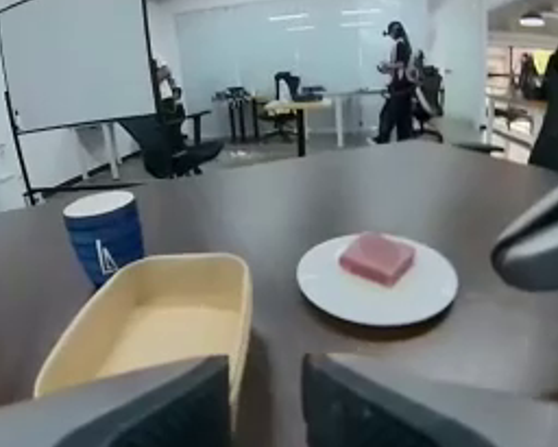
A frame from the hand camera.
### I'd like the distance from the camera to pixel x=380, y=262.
Its depth is about 33.1 centimeters.

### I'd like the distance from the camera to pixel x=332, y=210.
Its depth is about 52.6 centimeters.

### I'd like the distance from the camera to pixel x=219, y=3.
Its depth is about 498.0 centimeters.

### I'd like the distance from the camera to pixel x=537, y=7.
Its depth is about 377.6 centimeters.

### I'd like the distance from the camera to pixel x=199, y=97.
Its depth is about 568.7 centimeters.

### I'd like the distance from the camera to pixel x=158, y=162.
Its depth is about 243.5 centimeters.

